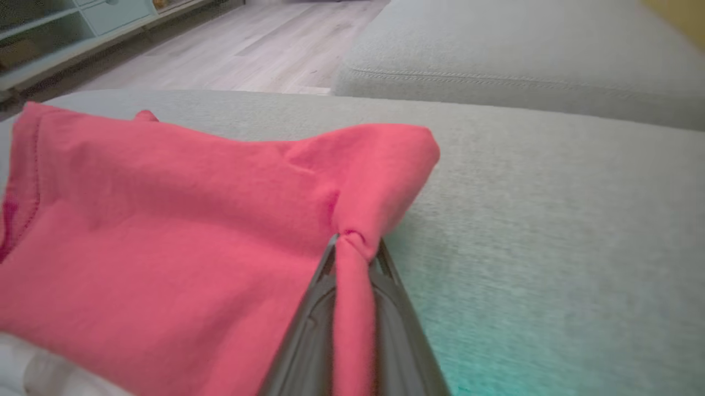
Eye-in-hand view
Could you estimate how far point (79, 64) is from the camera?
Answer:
About 168.8 cm.
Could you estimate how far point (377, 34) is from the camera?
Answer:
About 44.2 cm.
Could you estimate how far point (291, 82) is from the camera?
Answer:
About 115.4 cm.
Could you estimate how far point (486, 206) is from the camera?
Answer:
About 14.4 cm.
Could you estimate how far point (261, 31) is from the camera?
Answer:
About 170.4 cm.
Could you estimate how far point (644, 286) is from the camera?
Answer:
About 10.9 cm.
